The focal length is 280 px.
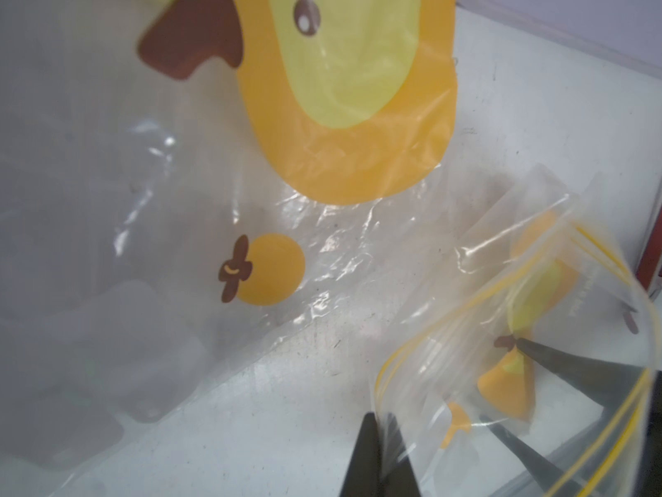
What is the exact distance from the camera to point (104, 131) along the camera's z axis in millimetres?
84

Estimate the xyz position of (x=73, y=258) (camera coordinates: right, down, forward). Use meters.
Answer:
(-0.073, 0.003, 0.088)

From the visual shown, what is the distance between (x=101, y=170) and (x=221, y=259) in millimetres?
39

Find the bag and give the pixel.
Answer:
(483, 336)

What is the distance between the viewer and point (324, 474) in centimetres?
15.5

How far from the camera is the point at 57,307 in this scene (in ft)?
0.295

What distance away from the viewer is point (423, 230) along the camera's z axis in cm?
13.9

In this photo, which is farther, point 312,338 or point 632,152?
point 632,152

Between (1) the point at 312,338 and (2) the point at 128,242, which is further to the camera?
(1) the point at 312,338

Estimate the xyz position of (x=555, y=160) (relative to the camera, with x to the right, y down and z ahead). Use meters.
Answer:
(0.148, -0.054, 0.172)

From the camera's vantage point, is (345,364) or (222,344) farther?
(345,364)

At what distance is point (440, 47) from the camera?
0.309 feet

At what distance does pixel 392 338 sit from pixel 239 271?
91 millimetres

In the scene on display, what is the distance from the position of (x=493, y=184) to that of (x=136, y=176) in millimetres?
164

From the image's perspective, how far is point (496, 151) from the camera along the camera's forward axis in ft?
0.496

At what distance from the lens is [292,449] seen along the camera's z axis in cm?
14.3

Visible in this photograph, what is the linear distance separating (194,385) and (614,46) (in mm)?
308

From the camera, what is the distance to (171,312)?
103 mm
